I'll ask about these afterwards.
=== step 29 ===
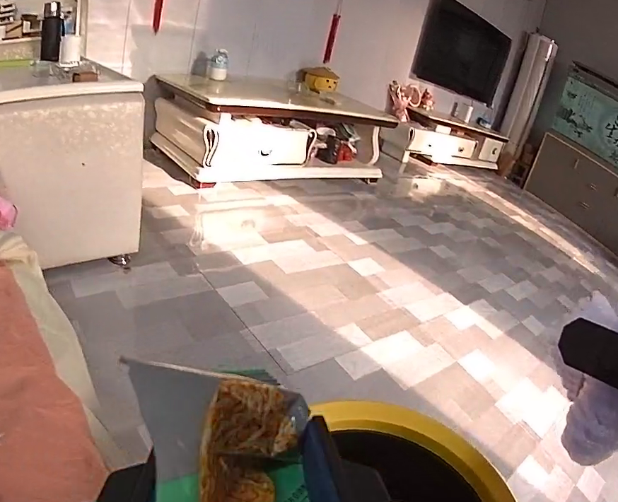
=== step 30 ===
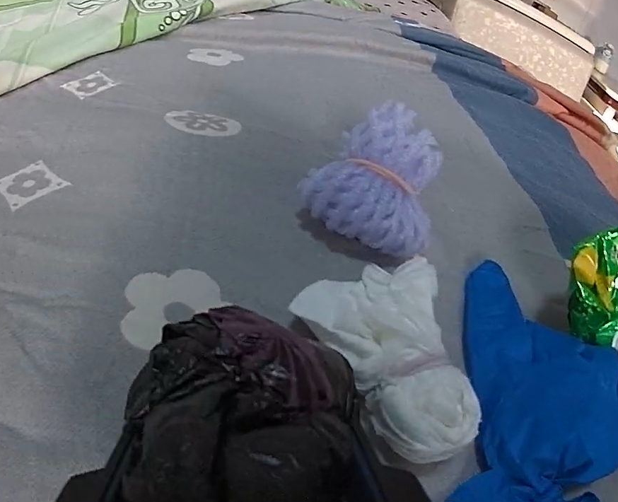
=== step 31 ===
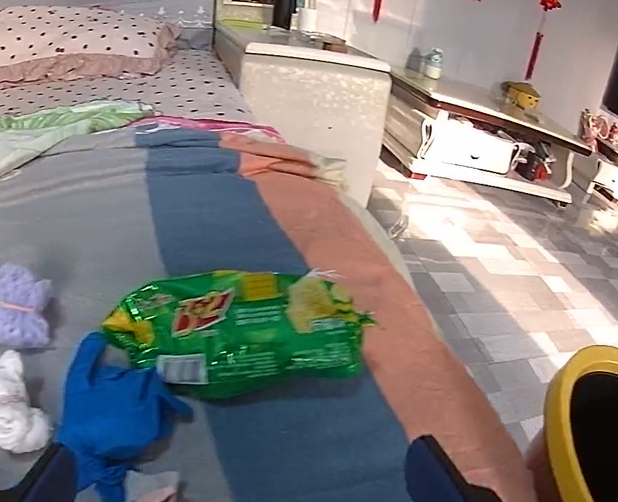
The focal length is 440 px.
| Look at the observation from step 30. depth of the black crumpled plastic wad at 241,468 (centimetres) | 7.8 |
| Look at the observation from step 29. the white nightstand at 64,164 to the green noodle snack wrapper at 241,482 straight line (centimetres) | 119.6 |
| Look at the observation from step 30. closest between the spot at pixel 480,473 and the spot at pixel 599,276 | spot at pixel 480,473 |
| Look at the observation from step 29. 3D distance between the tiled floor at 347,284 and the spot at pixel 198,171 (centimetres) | 89.6 |
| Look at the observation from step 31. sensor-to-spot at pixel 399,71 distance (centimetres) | 223.7 |
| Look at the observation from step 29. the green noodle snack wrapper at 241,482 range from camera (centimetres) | 9.3 |
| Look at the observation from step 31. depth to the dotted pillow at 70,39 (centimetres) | 124.0 |
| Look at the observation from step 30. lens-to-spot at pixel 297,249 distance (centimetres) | 19.6 |
